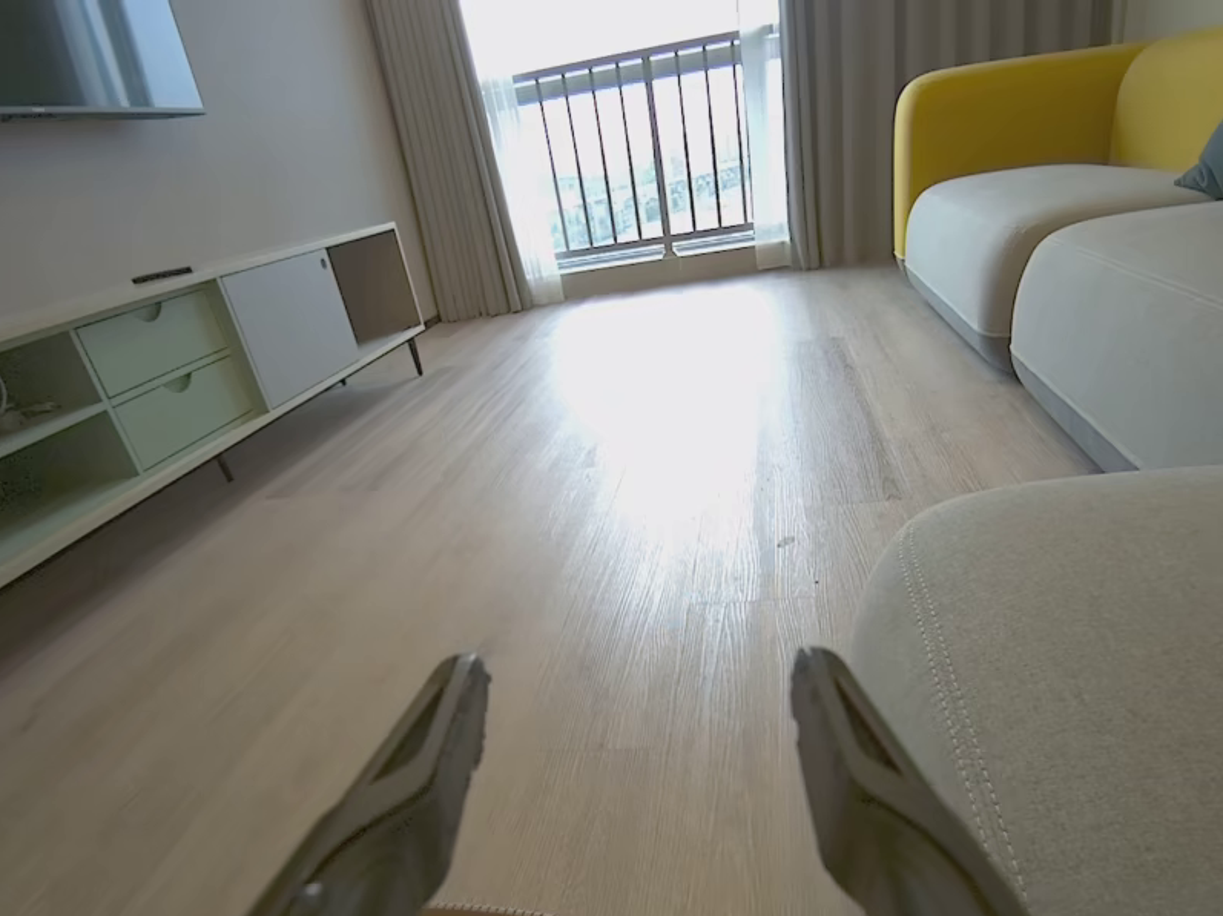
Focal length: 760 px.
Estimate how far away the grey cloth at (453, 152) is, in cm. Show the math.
Physical span ≈ 42.2 cm
Edges: (405, 164), (492, 144)
Span in pixels = √((492 - 405)² + (164 - 144)²) = 89 px
Distance from the camera = focal length × physical span / span in pixels = 760 × 42.2 / 89 = 360.4 cm
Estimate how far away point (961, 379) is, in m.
1.774
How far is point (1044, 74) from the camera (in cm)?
231.4
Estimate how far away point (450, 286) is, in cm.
374.2
